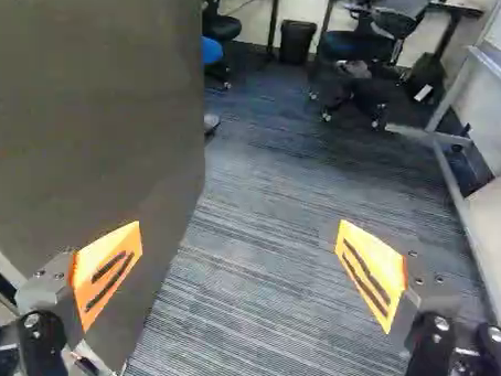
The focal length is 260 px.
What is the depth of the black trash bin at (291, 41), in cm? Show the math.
Actual size: about 31.0 cm
Opposite edges: (281, 41), (310, 43)
Size in pixels = sqrt((310 - 281)^2 + (43 - 41)^2) = 29 px
Distance from the camera = focal length * actual size / size in pixels = 260 * 31.0 / 29 = 277.9 cm
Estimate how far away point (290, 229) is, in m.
1.256
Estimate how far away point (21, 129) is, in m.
0.343
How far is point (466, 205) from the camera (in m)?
1.328
